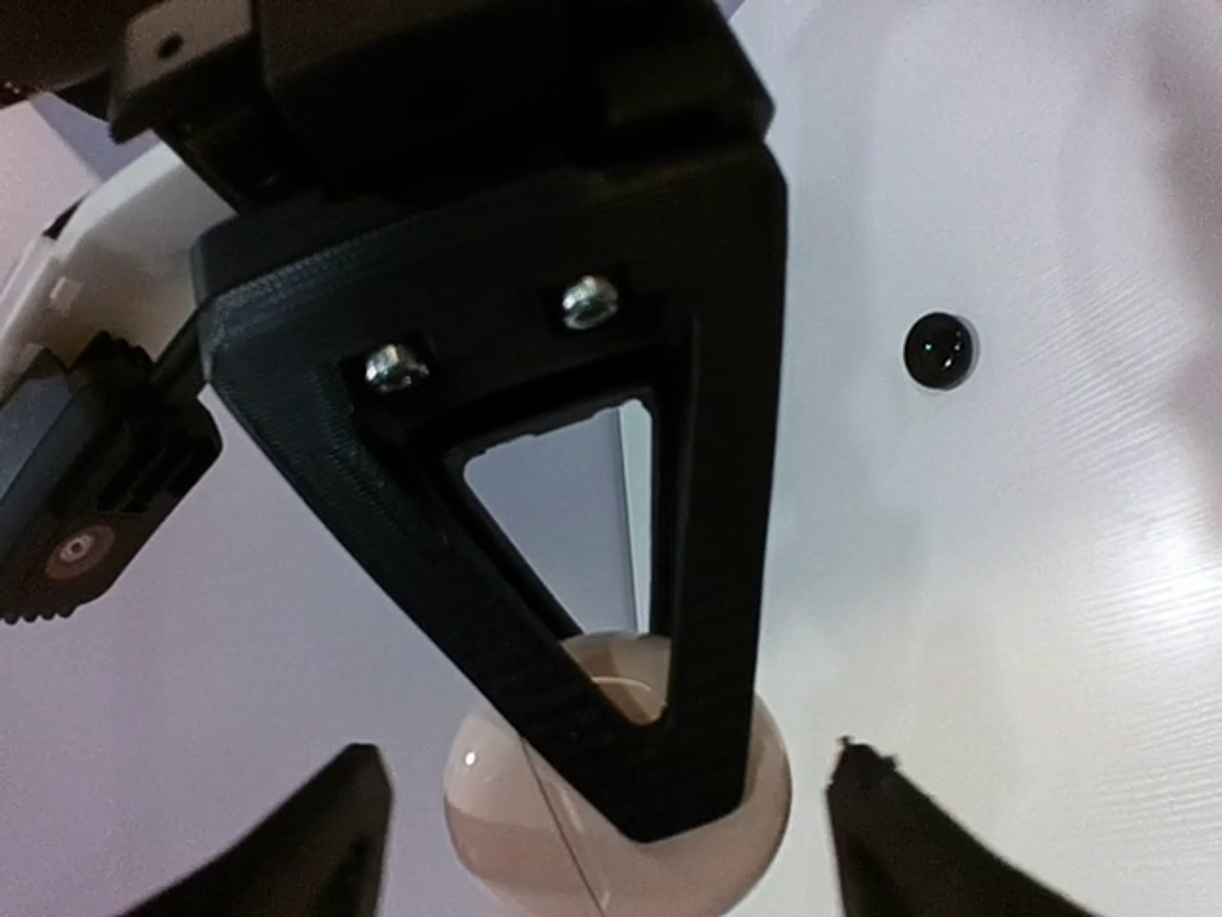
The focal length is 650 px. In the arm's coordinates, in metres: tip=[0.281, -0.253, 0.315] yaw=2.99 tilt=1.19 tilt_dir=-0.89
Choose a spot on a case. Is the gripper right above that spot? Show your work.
Case: pixel (506, 805)
Where the gripper would land: (1154, 629)
Offset right in the picture ≈ 0.010 m (measured parallel to the ground, though from here the point appears left of the landing spot)
Offset up in the picture ≈ 0.002 m
Picture right, in the arm's axes = (cos(yaw), sin(yaw)) = (cos(2.99), sin(2.99)) = (-0.989, 0.151)
Picture up, in the arm's axes = (-sin(yaw), cos(yaw)) = (-0.151, -0.989)
Move = offset right × picture right + offset up × picture up = 0.010 × (-0.989, 0.151) + 0.002 × (-0.151, -0.989) = (-0.010, 0.000) m
Goal = tip + move = (0.281, -0.253) + (-0.010, 0.000) = (0.271, -0.253) m
Distance to move = √((-0.010)² + 0.000²) = 0.010 m
Lined up (within 0.02 m)? 0.010 < 0.02, so yes
